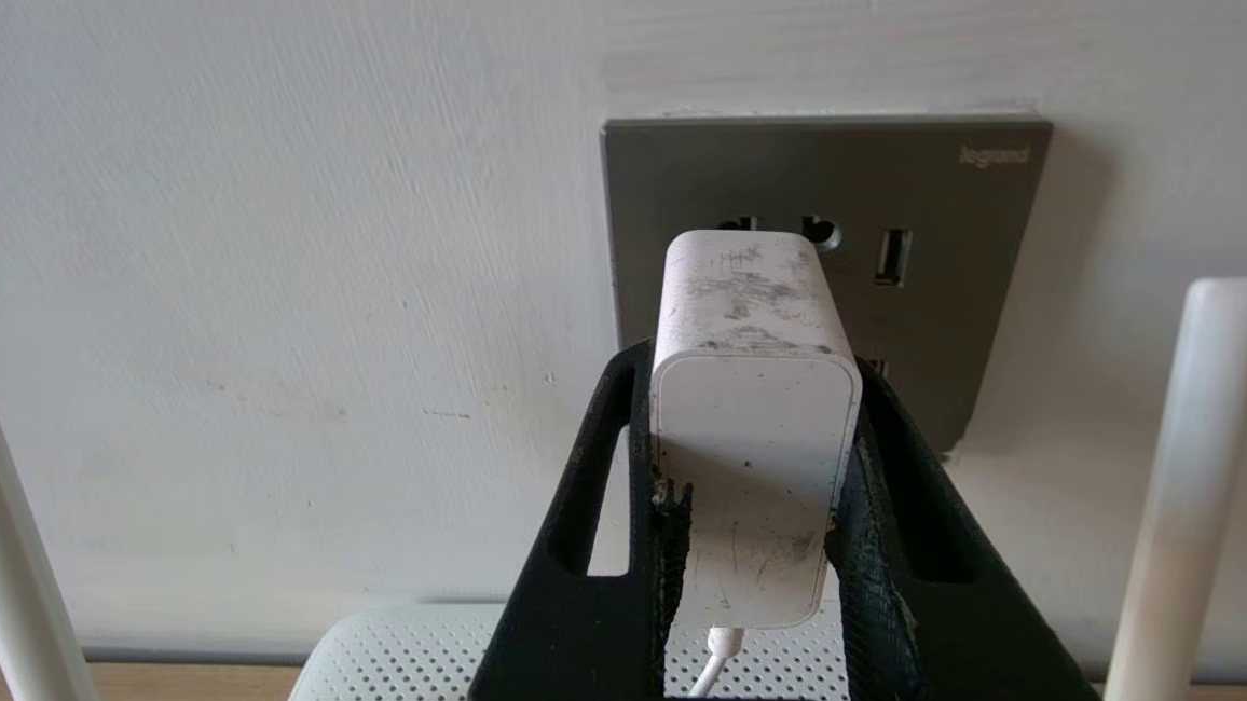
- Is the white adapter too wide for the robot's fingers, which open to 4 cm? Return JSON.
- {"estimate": false}
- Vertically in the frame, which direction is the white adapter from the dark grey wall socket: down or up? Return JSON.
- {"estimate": "down"}
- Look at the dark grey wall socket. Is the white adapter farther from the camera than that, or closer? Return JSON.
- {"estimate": "closer"}
